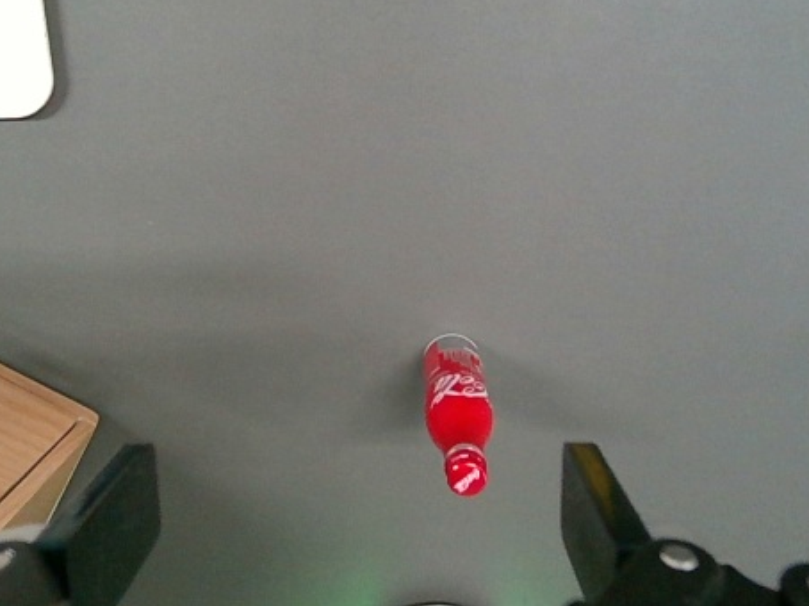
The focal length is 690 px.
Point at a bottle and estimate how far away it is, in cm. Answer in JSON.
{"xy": [460, 416], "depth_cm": 49.6}
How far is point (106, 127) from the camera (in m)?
0.58
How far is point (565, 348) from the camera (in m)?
0.63
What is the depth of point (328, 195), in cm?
59.3
